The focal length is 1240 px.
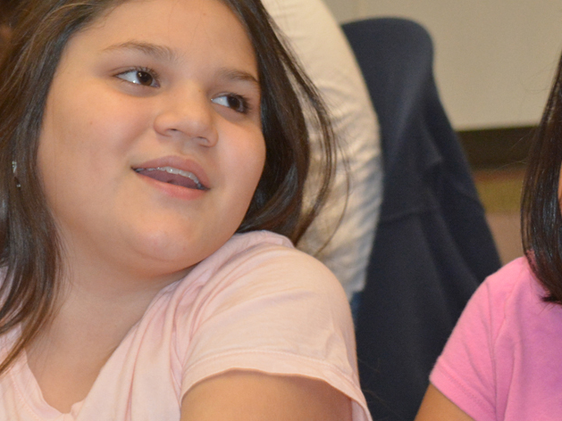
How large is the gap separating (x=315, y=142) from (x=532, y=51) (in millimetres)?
2532

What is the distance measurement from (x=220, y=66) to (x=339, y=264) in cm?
61

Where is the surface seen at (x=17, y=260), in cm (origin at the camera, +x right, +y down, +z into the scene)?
(-24, 5, 119)

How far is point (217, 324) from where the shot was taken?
1.04m

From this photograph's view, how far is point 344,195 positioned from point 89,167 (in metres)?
0.61

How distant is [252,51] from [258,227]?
0.59 feet

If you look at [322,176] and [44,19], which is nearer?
[44,19]

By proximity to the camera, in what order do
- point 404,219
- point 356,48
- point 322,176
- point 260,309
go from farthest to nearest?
1. point 356,48
2. point 404,219
3. point 322,176
4. point 260,309

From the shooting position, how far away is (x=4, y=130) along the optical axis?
1154mm

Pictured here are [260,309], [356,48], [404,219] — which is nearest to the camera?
[260,309]

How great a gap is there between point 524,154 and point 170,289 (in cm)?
35

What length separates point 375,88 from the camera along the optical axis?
1834 millimetres

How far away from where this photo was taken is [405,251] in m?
1.65

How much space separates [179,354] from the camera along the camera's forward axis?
1.09m

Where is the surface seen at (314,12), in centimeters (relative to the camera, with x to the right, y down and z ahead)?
(5, -28, 176)

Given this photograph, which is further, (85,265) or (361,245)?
(361,245)

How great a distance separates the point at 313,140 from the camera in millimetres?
1601

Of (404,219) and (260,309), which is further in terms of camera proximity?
(404,219)

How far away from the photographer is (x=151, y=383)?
3.58ft

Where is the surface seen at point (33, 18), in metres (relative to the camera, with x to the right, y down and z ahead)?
(-0.22, -0.18, 1.16)

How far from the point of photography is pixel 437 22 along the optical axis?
3912 mm

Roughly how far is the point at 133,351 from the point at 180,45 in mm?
275

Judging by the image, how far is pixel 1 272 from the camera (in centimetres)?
123
